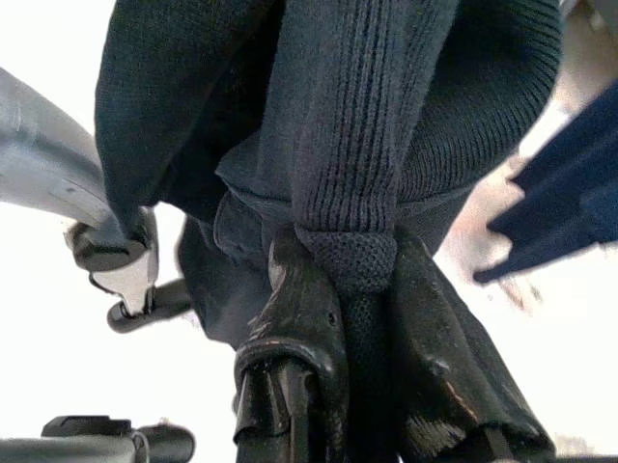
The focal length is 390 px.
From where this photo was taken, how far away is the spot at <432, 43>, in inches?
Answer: Maybe 2.5 inches.
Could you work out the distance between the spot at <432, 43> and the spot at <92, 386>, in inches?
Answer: They're about 30.6 inches apart.
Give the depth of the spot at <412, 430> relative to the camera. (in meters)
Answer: The camera is 0.057 meters from the spot at <412, 430>.
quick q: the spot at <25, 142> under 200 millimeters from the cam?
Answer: no
